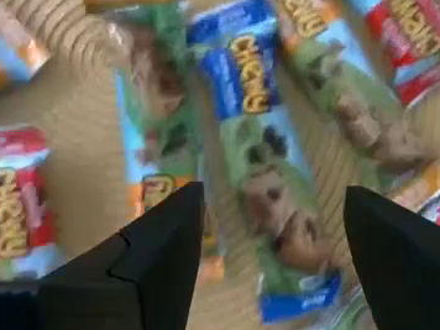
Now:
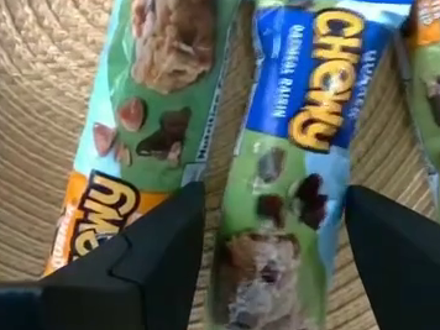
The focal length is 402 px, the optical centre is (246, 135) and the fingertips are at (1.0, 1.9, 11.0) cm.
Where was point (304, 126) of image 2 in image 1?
[250, 102]
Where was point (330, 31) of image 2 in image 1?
[240, 48]
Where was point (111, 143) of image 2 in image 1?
[147, 157]
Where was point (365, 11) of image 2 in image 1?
[254, 29]
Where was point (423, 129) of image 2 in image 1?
[314, 96]
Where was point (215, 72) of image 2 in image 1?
[189, 99]
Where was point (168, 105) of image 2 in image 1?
[170, 124]
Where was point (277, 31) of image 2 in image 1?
[213, 61]
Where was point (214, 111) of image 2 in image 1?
[197, 121]
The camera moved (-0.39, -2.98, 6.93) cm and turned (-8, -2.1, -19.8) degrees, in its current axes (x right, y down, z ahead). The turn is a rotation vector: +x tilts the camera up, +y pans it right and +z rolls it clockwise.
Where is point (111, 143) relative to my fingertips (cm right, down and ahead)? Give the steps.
Same point in image 1: (147, 157)
Lens distortion: small
Without the rotation = (147, 157) rotated by (8, 2.1, 19.8) degrees = (170, 70)
Parallax in y = 70 - 143 = -73 px
Pixels from centre = 70 - 135 = -65 px
Depth = (focal length * move down - pixels from centre * move ahead) / parallax = (402 * (-2.98) - (-65) * 6.93) / (-73) = (-1197.96 - (-450.45)) / (-73) = -747.51 / (-73) = 10.2 cm
Right of the camera = (x - centre x) * depth / focal length = (111 - 246) * 10.2 / 402 = -3.4 cm
Down from the camera = (y - centre y) * depth / focal length = (143 - 135) * 10.2 / 402 = 0.2 cm
From the fingertips = (right, down, depth) - fingertips = (-3.4, 0.2, 10.2) - (1.0, 1.9, 11.0) = (-4.4, -1.7, -0.8) cm
If I closed now, would that point be between the fingertips? no
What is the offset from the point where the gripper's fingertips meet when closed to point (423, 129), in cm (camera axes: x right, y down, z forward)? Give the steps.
Same point in image 1: (314, 96)
Lens distortion: small
Without the rotation = (314, 96) rotated by (8, 2.1, 19.8) degrees = (350, 68)
Parallax in x = 350 - 423 = -73 px
Pixels from centre = 350 - 246 = 104 px
Depth = (focal length * move right - pixels from centre * move ahead) / parallax = (402 * (-0.39) - 104 * 6.93) / (-73) = (-156.78 - 720.72) / (-73) = -877.5 / (-73) = 12.0 cm
Right of the camera = (x - centre x) * depth / focal length = (423 - 246) * 12.0 / 402 = 5.3 cm
Down from the camera = (y - centre y) * depth / focal length = (129 - 135) * 12.0 / 402 = -0.2 cm
From the fingertips = (right, down, depth) - fingertips = (5.3, -0.2, 12.0) - (1.0, 1.9, 11.0) = (4.3, -2.1, 1.0) cm
If I closed now, would that point be between the fingertips? no
